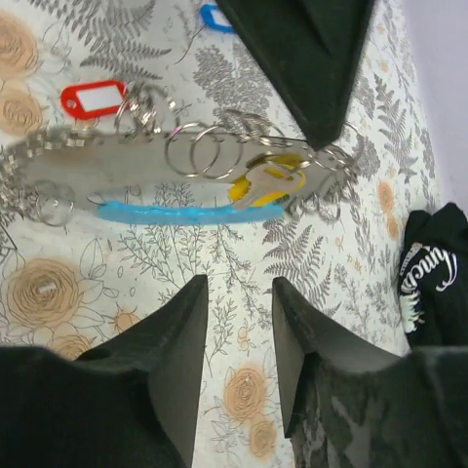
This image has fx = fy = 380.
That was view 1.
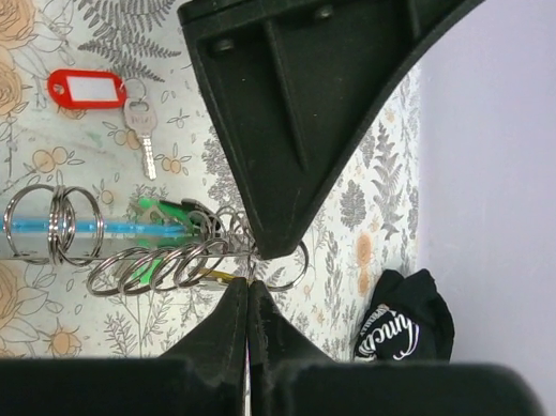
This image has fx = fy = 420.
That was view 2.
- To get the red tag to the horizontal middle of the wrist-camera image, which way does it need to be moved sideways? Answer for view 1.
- Right.
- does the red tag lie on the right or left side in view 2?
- Left.
